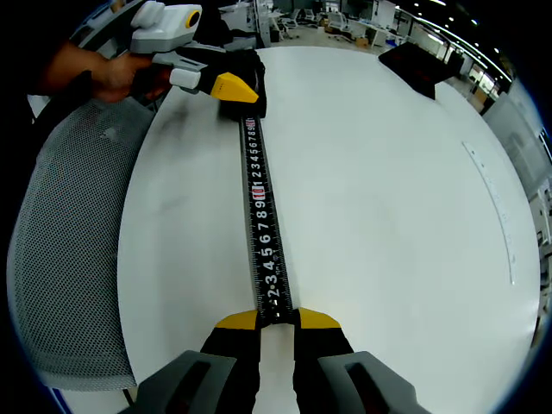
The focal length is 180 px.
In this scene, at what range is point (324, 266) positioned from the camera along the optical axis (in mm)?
138

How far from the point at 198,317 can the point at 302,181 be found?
152 millimetres

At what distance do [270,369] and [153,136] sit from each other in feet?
1.088

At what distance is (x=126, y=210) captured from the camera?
0.171m

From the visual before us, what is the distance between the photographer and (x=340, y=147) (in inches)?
7.10

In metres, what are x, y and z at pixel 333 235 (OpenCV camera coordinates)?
(0.046, 0.012, 0.146)

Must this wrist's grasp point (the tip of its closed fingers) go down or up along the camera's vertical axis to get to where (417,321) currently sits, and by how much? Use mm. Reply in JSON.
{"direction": "down", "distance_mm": 31}

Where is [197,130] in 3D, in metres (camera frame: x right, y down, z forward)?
(-0.109, -0.121, 0.208)

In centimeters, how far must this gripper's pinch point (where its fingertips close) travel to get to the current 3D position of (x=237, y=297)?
3.6

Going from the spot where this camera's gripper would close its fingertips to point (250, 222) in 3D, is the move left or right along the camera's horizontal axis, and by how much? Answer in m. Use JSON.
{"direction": "left", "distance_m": 0.023}

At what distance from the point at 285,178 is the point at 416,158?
0.172 meters

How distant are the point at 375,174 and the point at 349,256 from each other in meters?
0.092

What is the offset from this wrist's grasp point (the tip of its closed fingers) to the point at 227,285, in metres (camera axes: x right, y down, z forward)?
(-0.044, -0.010, 0.011)

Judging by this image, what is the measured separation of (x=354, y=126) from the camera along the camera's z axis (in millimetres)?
193

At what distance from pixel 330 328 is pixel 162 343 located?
15.1 cm

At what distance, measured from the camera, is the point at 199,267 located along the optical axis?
0.142 m

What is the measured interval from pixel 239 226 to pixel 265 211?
0.109 feet

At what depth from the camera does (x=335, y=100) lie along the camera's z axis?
21.6 centimetres

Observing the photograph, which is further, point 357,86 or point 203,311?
point 357,86

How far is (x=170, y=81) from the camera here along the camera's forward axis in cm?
12.6

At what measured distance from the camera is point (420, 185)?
0.522ft

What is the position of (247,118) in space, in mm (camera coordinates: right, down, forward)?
(-35, -117, 186)

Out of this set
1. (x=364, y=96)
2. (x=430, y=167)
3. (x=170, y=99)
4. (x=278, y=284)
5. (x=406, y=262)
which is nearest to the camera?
(x=278, y=284)

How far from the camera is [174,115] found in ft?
0.771

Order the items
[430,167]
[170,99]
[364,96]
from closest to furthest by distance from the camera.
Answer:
[430,167], [364,96], [170,99]

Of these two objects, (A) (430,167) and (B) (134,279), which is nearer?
(B) (134,279)

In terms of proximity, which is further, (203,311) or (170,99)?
(170,99)
